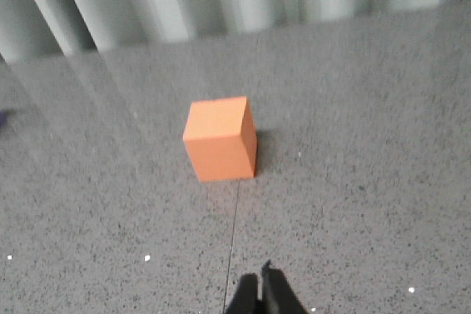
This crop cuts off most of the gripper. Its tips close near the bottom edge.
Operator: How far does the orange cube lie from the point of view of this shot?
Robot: Looks like 392 mm.
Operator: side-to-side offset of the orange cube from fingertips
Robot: Approximately 38 mm left.
